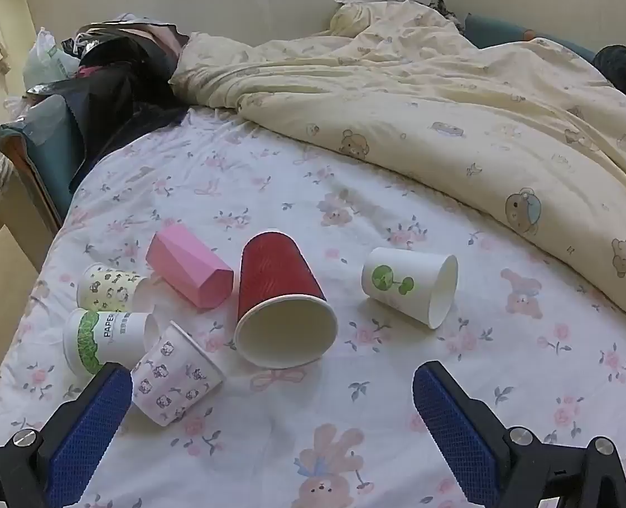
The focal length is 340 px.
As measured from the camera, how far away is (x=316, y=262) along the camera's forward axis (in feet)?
1.320

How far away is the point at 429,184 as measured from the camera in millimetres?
466

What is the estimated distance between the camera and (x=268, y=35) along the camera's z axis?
4.470 ft

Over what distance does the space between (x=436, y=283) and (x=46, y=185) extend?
649mm

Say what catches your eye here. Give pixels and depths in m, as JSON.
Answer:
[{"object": "cream bear-print duvet", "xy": [480, 120], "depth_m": 0.512}, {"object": "green logo", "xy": [410, 287], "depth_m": 0.296}, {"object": "animal-print cup", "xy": [109, 287], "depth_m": 0.308}, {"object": "pink faceted cup", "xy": [188, 267], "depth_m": 0.336}, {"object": "red ribbed cup", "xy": [280, 292], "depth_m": 0.261}, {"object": "cat-print cup", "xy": [174, 375], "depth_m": 0.236}]

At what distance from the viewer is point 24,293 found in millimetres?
1062

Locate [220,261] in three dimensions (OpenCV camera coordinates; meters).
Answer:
(-0.097, 0.008, 0.350)

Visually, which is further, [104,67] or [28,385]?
[104,67]

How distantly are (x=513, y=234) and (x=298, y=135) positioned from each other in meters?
0.414

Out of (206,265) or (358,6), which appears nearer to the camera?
(206,265)

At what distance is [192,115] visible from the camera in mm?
876

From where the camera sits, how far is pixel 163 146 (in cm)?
68.2

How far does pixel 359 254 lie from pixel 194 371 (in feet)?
0.778

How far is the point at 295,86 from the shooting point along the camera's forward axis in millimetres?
675

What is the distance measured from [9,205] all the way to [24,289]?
2.067ft

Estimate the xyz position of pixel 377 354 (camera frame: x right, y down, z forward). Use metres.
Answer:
(0.061, 0.091, 0.303)

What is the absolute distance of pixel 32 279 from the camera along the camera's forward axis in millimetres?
1114

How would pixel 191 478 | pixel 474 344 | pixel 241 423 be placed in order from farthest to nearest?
1. pixel 474 344
2. pixel 241 423
3. pixel 191 478
